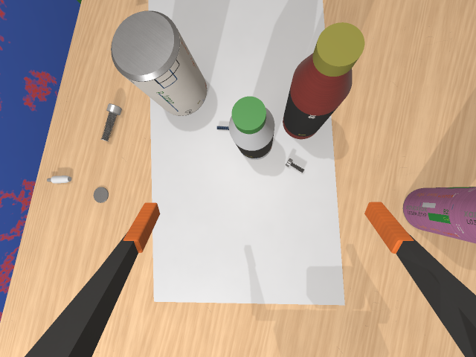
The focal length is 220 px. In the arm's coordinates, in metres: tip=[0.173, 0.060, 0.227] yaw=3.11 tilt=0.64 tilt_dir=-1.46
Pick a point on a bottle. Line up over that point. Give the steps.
Bottle: pixel (251, 125)
Going straight down, the gripper lands at: (264, 197)
Gap right in the picture ≈ -0.010 m
Gap up in the picture ≈ 0.066 m
Picture right, in the arm's axes = (cos(yaw), sin(yaw)) = (cos(3.11), sin(3.11)) = (-1.000, 0.032)
Picture up, in the arm's axes = (-sin(yaw), cos(yaw)) = (-0.032, -1.000)
Move = gap right × picture right + gap up × picture up = -0.010 × (-1.000, 0.032) + 0.066 × (-0.032, -1.000) = (0.008, -0.066) m
Target = tip + move = (0.173, 0.060) + (0.008, -0.066) = (0.181, -0.006) m
Distance to move = √(0.008² + (-0.066)²) = 0.066 m
Lined up before the move (within 0.02 m)? 0.066 ≥ 0.02, so no
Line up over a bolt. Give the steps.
Bolt: pixel (294, 165)
Going straight down, the gripper lands at: (264, 197)
Gap right in the picture ≈ 0.040 m
Gap up in the picture ≈ 0.043 m
Picture right, in the arm's axes = (cos(yaw), sin(yaw)) = (cos(3.11), sin(3.11)) = (-1.000, 0.032)
Picture up, in the arm's axes = (-sin(yaw), cos(yaw)) = (-0.032, -1.000)
Move = gap right × picture right + gap up × picture up = 0.040 × (-1.000, 0.032) + 0.043 × (-0.032, -1.000) = (-0.041, -0.042) m
Target = tip + move = (0.173, 0.060) + (-0.041, -0.042) = (0.132, 0.018) m
Distance to move = √((-0.041)² + (-0.042)²) = 0.059 m
Lined up before the move (within 0.02 m)? 0.059 ≥ 0.02, so no
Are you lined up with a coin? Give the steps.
Coin: pixel (100, 195)
Going straight down, the gripper lands at: (264, 197)
Gap right in the picture ≈ -0.245 m
Gap up in the picture ≈ 0.003 m
Picture right, in the arm's axes = (cos(yaw), sin(yaw)) = (cos(3.11), sin(3.11)) = (-1.000, 0.032)
Picture up, in the arm's axes = (-sin(yaw), cos(yaw)) = (-0.032, -1.000)
Move = gap right × picture right + gap up × picture up = -0.245 × (-1.000, 0.032) + 0.003 × (-0.032, -1.000) = (0.245, -0.011) m
Target = tip + move = (0.173, 0.060) + (0.245, -0.011) = (0.418, 0.049) m
Distance to move = √(0.245² + (-0.011)²) = 0.245 m
Lined up (within 0.02 m)? 0.245 ≥ 0.02, so no
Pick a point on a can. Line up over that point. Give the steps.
Can: pixel (158, 62)
Going straight down, the gripper lands at: (264, 197)
Gap right in the picture ≈ -0.100 m
Gap up in the picture ≈ 0.135 m
Picture right, in the arm's axes = (cos(yaw), sin(yaw)) = (cos(3.11), sin(3.11)) = (-1.000, 0.032)
Picture up, in the arm's axes = (-sin(yaw), cos(yaw)) = (-0.032, -1.000)
Move = gap right × picture right + gap up × picture up = -0.100 × (-1.000, 0.032) + 0.135 × (-0.032, -1.000) = (0.096, -0.138) m
Target = tip + move = (0.173, 0.060) + (0.096, -0.138) = (0.269, -0.078) m
Distance to move = √(0.096² + (-0.138)²) = 0.168 m
Lined up before the move (within 0.02 m)? 0.168 ≥ 0.02, so no
